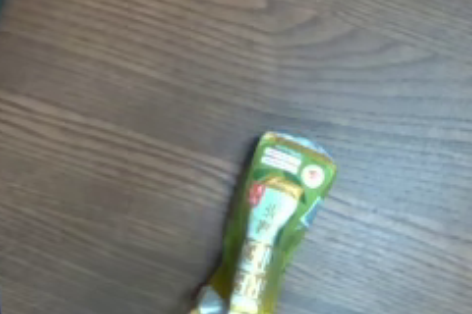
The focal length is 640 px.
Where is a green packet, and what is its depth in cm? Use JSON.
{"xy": [288, 179], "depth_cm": 39.9}
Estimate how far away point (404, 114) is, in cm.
46.6
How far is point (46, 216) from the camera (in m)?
0.42
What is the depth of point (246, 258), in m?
0.38
